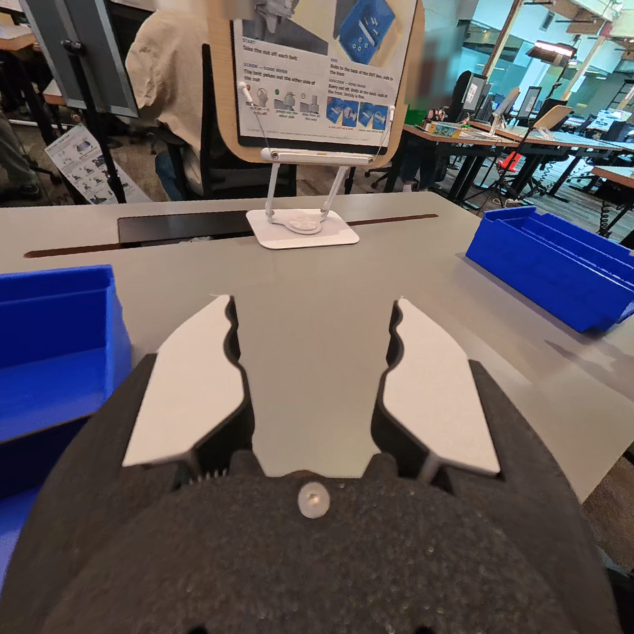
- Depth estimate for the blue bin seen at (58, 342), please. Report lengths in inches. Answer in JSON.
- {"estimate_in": 11.0}
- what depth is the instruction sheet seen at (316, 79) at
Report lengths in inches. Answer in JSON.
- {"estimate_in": 15.9}
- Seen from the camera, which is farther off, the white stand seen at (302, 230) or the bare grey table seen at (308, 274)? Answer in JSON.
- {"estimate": "white stand"}
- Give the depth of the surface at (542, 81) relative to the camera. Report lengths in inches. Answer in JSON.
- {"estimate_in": 190.3}
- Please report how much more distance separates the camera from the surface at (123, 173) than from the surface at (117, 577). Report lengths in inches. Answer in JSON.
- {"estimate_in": 51.8}
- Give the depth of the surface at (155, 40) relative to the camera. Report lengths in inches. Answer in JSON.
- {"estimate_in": 36.6}
